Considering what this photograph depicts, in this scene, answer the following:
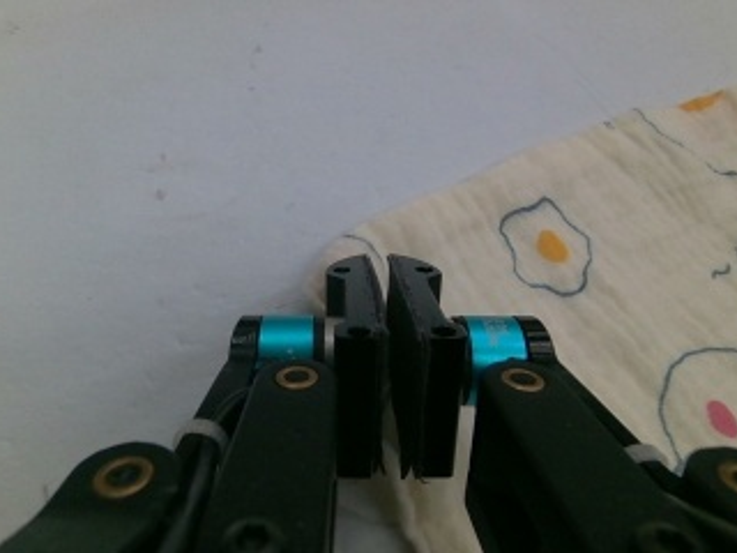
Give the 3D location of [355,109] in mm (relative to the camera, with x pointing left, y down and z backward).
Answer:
(4, -51, -153)

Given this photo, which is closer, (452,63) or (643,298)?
(643,298)

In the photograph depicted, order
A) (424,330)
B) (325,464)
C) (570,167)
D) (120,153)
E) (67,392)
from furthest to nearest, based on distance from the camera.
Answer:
(570,167), (120,153), (67,392), (424,330), (325,464)

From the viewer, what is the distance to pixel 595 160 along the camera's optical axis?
166mm

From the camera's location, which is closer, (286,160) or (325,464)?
(325,464)

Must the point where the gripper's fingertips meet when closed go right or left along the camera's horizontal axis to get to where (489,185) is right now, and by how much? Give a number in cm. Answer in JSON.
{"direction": "right", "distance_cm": 3.4}

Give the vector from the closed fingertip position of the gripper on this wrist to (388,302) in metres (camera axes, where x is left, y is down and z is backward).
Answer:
(-0.003, -0.002, 0.019)

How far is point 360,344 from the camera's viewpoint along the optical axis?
0.246 feet

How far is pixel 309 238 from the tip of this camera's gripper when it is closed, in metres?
0.027

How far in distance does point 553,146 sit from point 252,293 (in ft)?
0.358

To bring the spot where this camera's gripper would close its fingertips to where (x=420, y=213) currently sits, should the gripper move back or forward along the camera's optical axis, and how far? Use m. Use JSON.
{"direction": "forward", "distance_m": 0.025}

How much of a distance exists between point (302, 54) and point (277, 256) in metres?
0.076

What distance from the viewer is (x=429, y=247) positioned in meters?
0.121

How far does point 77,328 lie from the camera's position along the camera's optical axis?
0.103m

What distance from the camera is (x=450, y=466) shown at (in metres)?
0.080

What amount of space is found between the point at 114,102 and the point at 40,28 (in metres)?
0.037

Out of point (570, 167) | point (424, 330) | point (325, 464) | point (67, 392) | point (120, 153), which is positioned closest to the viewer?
point (325, 464)

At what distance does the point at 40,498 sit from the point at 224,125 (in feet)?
0.328

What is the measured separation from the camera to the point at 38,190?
0.380 feet

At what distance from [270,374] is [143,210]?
7.2 cm

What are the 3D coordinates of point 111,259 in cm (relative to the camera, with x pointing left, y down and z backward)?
(6.0, -0.4, -11.2)

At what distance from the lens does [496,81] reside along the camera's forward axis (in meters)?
0.174

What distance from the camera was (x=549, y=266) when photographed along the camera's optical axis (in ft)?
0.438

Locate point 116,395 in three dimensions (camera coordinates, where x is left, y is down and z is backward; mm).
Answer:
(52, 24, -99)

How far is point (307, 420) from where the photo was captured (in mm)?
61

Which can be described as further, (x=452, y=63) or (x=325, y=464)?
(x=452, y=63)
